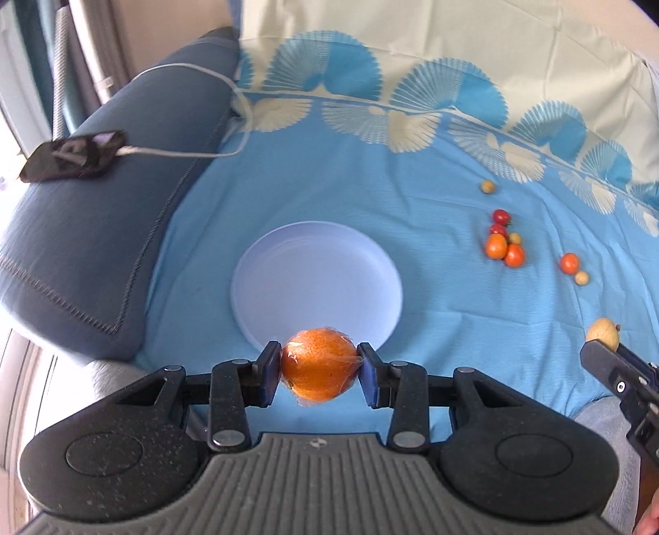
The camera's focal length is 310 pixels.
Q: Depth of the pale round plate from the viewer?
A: About 0.391 meters.
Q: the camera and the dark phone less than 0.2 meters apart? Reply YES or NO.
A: NO.
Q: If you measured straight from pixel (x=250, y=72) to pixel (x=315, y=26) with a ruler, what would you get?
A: About 0.173 meters.
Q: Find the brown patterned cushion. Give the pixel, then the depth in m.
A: No brown patterned cushion in view.
